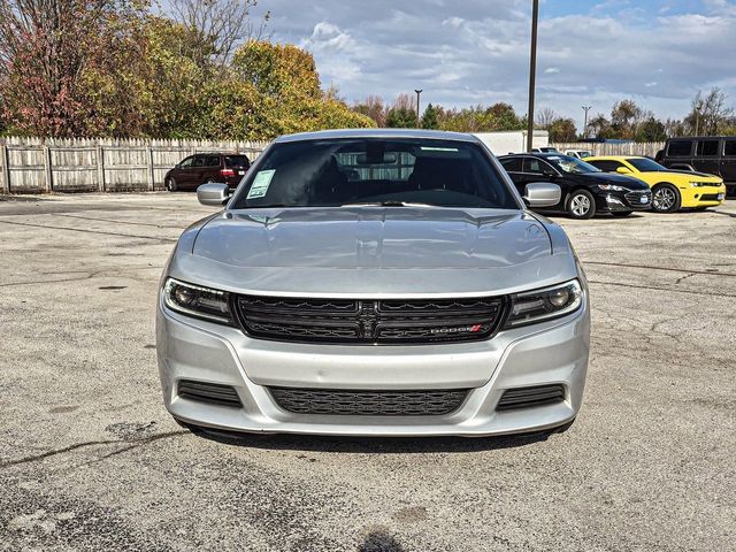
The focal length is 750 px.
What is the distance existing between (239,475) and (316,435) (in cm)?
49

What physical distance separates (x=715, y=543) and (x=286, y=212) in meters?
2.49

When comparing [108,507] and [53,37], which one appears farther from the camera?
[53,37]

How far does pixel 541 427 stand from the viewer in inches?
119

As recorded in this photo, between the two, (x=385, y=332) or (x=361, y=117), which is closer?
(x=385, y=332)

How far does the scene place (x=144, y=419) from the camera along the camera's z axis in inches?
153

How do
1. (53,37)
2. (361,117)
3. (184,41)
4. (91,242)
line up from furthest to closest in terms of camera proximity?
(361,117) > (184,41) > (53,37) > (91,242)

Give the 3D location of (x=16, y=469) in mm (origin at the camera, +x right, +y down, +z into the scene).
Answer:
(-1509, 832, 3236)

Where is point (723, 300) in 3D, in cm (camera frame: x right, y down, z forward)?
(350, 24, 741)

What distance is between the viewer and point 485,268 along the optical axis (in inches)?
119

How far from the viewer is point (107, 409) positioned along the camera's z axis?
159 inches

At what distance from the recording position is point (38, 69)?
94.6ft

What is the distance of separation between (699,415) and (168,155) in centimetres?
2903

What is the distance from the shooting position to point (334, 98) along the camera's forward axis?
71688 millimetres

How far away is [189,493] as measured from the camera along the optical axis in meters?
3.02

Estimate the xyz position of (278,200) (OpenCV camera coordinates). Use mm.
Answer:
(-512, -433, 4332)

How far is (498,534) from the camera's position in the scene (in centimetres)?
272

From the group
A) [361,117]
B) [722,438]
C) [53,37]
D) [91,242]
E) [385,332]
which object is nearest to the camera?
[385,332]

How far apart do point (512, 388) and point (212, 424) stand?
3.94 feet

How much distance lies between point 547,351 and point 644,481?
75 centimetres

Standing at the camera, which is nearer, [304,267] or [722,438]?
[304,267]

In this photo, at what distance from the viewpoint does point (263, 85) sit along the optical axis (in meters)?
41.2

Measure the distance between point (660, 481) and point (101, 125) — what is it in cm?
3074
